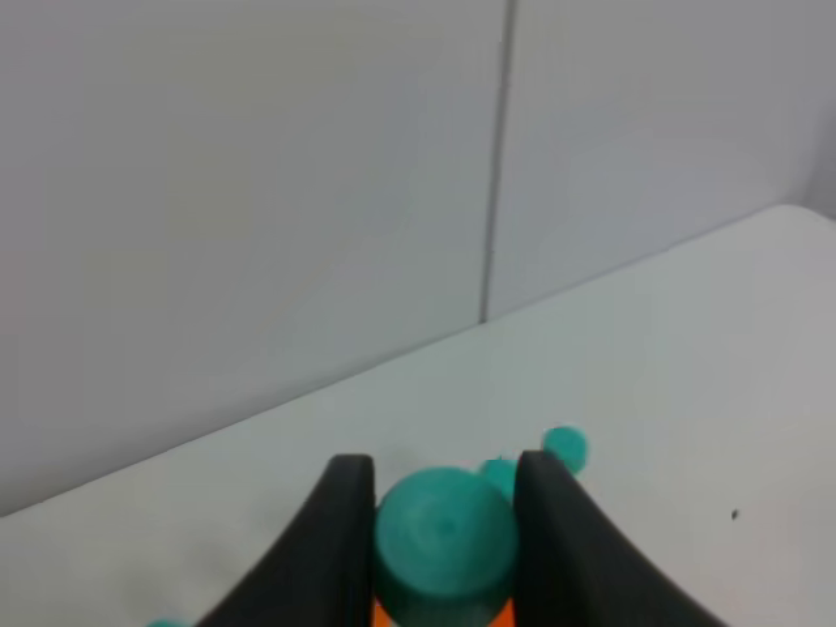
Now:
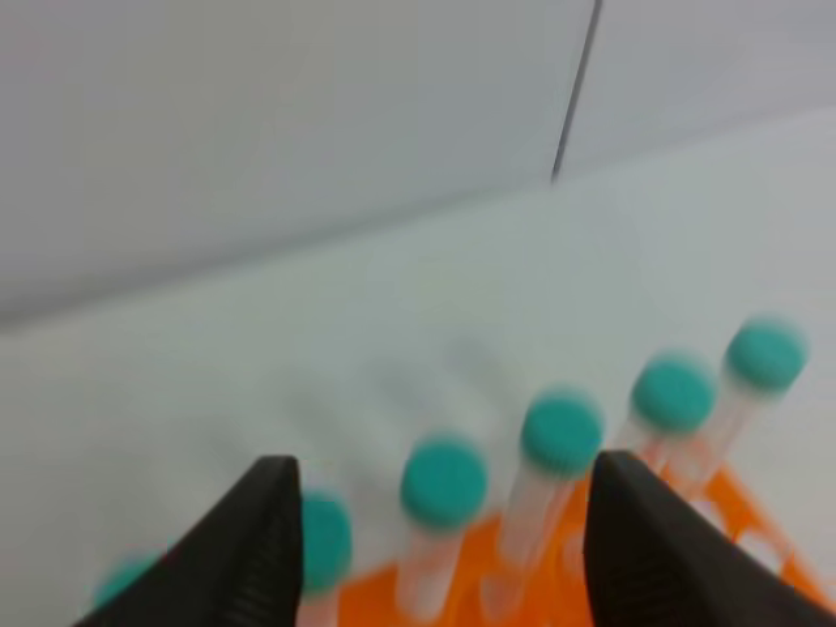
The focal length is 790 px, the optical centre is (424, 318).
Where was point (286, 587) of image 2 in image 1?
on the gripper
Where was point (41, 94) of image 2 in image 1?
[103, 351]
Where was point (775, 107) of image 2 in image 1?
[674, 253]
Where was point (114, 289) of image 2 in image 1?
[158, 472]
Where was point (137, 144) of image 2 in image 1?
[170, 370]
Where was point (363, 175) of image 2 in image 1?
[339, 361]
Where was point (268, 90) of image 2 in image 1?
[259, 319]
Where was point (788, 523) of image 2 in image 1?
hidden
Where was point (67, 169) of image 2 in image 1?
[122, 395]
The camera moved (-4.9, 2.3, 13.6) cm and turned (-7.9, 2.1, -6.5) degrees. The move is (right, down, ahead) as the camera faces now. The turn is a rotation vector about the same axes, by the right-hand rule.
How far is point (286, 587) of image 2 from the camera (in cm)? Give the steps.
Match in image 1: it moves with the camera, so can't triangulate
Depth by eye ≈ 11.2 cm
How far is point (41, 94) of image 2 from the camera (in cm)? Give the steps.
Match in image 1: (103, 351)
Lens distortion: small
Without the rotation = (103, 351) rotated by (7.9, -2.1, 6.5) degrees = (71, 203)
Disparity in y = 203 − 94 = 109 px
Pixels from centre = 203 − 318 = -115 px
Depth = (focal length × move down − pixels from centre × move ahead) / disparity = (790 × 2.3 − (-115) × 13.6) / 109 = (1817 − (-1564)) / 109 = 3381 / 109 = 31.0 cm
